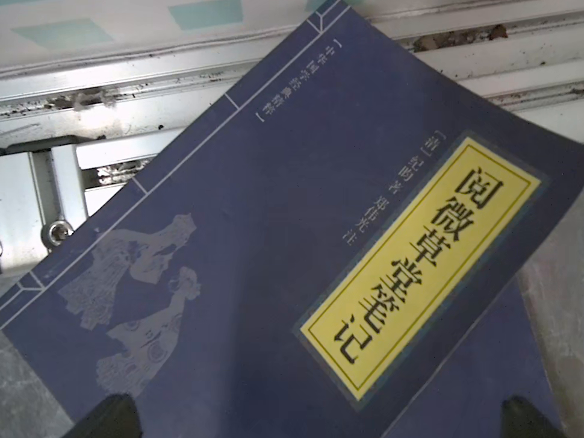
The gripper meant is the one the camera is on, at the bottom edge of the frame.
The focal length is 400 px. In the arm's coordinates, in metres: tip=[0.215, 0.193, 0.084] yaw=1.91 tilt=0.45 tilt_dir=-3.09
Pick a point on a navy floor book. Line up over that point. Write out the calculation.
Navy floor book: pixel (273, 286)
Spot straight below the gripper: (290, 335)
Error right in the picture ≈ -0.005 m
Error up in the picture ≈ 0.015 m
Picture right, in the arm's axes = (cos(yaw), sin(yaw)) = (cos(1.91), sin(1.91)) = (-0.333, 0.943)
Picture up, in the arm's axes = (-sin(yaw), cos(yaw)) = (-0.943, -0.333)
Move = error right × picture right + error up × picture up = -0.005 × (-0.333, 0.943) + 0.015 × (-0.943, -0.333) = (-0.012, -0.010) m
Target = tip + move = (0.215, 0.193) + (-0.012, -0.010) = (0.203, 0.183) m
Length of the move = √((-0.012)² + (-0.010)²) = 0.016 m
Lined up before the move (within 0.02 m)? 0.016 < 0.02, so yes
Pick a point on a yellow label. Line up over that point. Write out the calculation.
Yellow label: pixel (377, 309)
Spot straight below the gripper: (290, 335)
Error right in the picture ≈ 0.030 m
Error up in the picture ≈ 0.010 m
Picture right, in the arm's axes = (cos(yaw), sin(yaw)) = (cos(1.91), sin(1.91)) = (-0.333, 0.943)
Picture up, in the arm's axes = (-sin(yaw), cos(yaw)) = (-0.943, -0.333)
Move = error right × picture right + error up × picture up = 0.030 × (-0.333, 0.943) + 0.010 × (-0.943, -0.333) = (-0.019, 0.025) m
Target = tip + move = (0.215, 0.193) + (-0.019, 0.025) = (0.196, 0.218) m
Length of the move = √((-0.019)² + 0.025²) = 0.031 m
Lined up before the move (within 0.02 m)? 0.031 ≥ 0.02, so no
